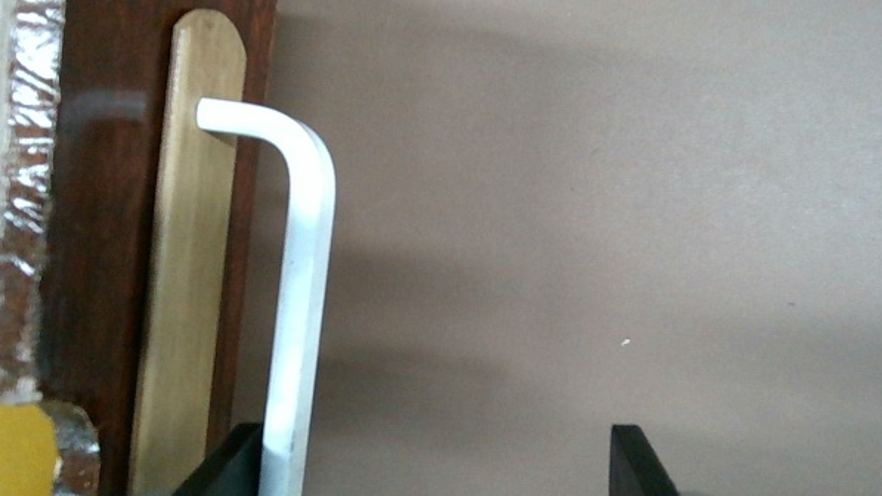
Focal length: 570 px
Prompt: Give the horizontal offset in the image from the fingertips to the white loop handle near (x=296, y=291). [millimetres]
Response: Left: 32 mm.

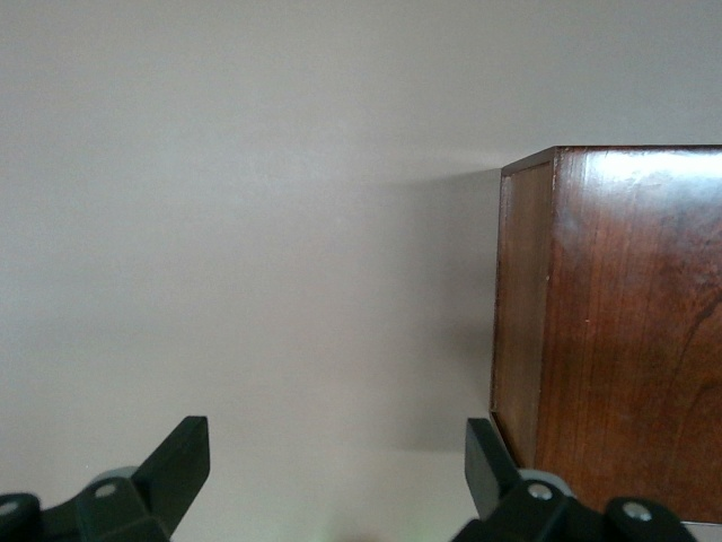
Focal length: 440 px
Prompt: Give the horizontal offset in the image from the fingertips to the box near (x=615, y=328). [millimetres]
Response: Right: 232 mm.

